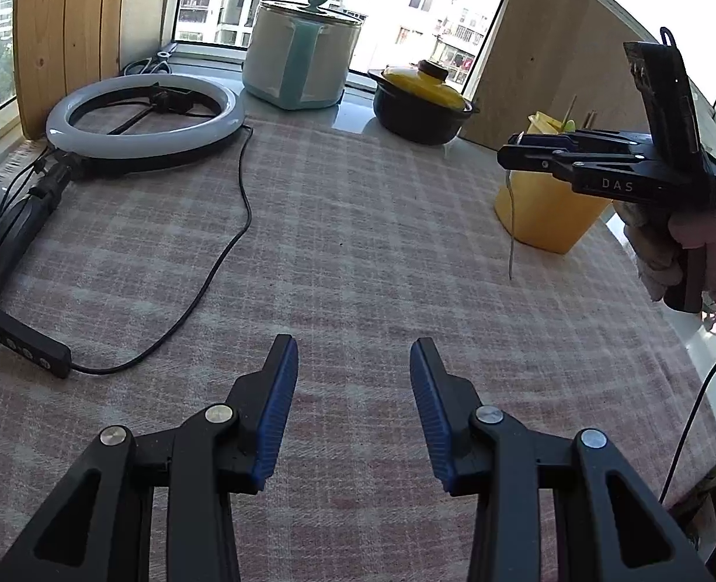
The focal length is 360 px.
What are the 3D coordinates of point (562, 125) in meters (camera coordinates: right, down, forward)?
(0.274, -0.211, 0.383)

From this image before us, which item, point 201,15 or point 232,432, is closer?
point 232,432

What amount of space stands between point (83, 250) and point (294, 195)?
8.00 inches

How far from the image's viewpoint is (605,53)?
498 millimetres

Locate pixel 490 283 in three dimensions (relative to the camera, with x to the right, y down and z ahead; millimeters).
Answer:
(131, -6, 340)

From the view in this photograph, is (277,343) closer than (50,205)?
Yes

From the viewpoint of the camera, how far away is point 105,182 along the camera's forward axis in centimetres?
26.6

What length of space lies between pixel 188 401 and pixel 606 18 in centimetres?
90.7

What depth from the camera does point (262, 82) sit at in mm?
451

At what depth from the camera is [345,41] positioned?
430 mm

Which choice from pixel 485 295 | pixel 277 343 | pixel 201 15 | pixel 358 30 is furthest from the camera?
pixel 201 15

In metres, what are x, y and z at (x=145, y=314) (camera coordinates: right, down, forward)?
(-0.138, 0.018, 0.206)

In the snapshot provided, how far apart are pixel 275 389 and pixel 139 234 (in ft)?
0.744

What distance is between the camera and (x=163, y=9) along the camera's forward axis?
0.443 m

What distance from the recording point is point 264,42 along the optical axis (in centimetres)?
41.3

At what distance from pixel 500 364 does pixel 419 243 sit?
0.464 feet

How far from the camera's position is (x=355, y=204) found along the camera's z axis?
36.0 cm

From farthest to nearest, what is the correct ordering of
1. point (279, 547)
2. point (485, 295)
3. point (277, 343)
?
point (485, 295) → point (279, 547) → point (277, 343)

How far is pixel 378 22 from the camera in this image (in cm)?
56.7

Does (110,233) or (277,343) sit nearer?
(277,343)

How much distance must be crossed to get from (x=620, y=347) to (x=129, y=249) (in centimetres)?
50.7

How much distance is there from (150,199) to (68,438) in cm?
21.5

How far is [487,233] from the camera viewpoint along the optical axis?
0.403 metres
